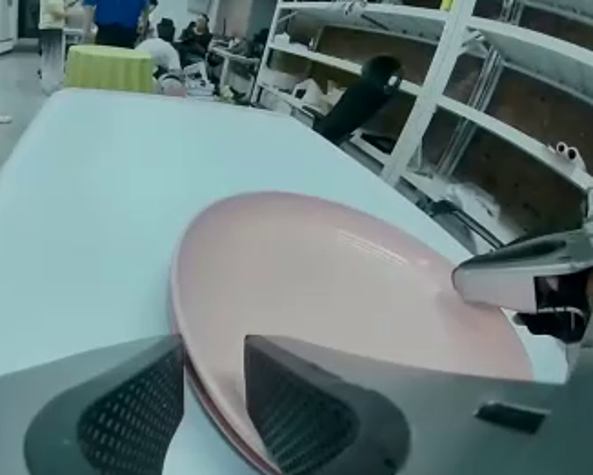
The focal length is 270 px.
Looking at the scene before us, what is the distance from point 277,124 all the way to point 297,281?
1.644 ft

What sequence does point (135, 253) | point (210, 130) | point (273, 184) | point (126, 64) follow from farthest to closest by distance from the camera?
point (126, 64) → point (210, 130) → point (273, 184) → point (135, 253)

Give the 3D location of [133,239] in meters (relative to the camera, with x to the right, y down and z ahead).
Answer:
(-0.137, 0.005, 0.208)

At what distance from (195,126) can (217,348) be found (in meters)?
0.433

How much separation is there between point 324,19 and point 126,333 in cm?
320.0

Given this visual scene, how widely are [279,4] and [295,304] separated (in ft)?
10.490

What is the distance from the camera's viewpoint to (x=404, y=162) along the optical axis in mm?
1555

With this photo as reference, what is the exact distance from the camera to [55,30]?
1.698m

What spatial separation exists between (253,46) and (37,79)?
11.004ft

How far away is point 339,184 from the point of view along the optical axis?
1.525 ft

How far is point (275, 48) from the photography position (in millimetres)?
2479

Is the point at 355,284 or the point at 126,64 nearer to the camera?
the point at 355,284

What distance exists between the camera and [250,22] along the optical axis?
3333mm

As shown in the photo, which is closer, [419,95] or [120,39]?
[419,95]

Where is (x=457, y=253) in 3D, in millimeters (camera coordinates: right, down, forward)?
(253, 30, 432)

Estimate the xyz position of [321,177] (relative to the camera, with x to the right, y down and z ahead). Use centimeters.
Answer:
(4.3, -9.9, 46.3)

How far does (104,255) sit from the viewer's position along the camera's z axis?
7.18 inches

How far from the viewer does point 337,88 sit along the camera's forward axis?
1.979 m

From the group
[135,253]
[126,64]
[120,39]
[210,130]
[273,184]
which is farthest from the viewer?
[120,39]

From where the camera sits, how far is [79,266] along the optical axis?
0.165 metres

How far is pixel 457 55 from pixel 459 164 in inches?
34.94

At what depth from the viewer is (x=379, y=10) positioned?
1.473 meters

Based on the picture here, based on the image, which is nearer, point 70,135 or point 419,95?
point 70,135
